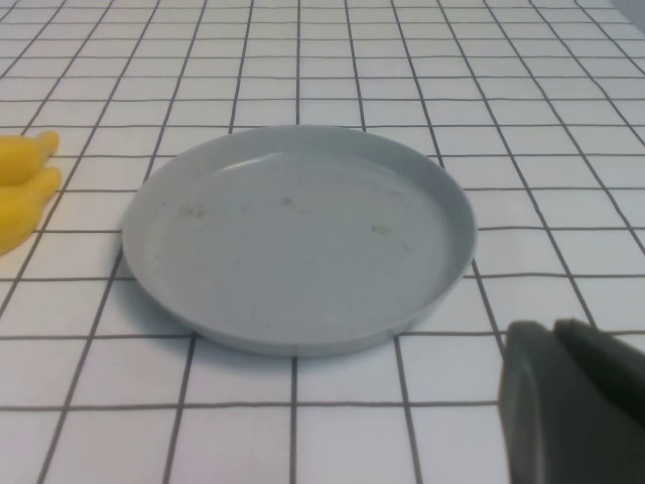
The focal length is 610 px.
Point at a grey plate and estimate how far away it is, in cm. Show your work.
Position in the image: (303, 241)
Edges: (123, 240), (475, 240)
Size in pixels = 475 - 123 = 352 px
Physical size ≈ 18.9 cm
Distance = focal length × physical size / size in pixels = 610 × 18.9 / 352 = 32.8 cm
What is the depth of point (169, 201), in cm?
37.4
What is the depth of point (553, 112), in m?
0.48
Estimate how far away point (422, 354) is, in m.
0.29
